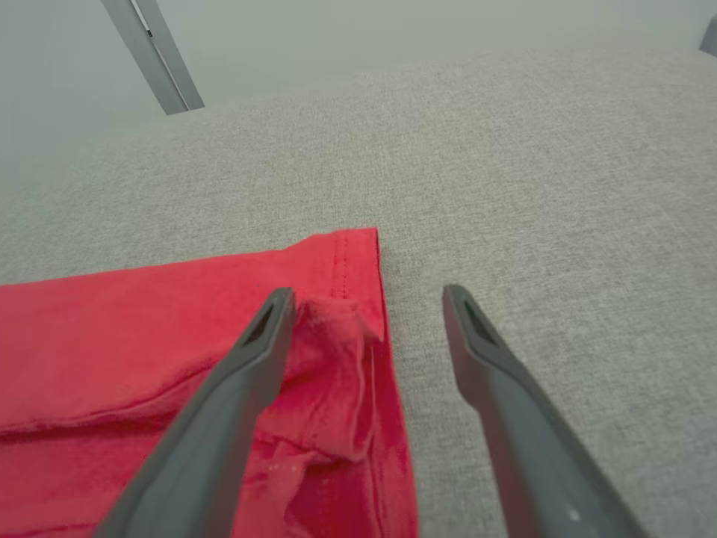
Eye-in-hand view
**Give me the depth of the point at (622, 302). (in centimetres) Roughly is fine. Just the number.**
14

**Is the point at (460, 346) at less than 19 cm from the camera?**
Yes

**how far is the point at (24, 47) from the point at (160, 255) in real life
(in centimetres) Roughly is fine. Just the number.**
66

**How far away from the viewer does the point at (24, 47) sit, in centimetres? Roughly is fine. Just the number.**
55

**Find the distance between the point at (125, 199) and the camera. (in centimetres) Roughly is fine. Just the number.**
23

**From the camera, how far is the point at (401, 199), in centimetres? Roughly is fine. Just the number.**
19

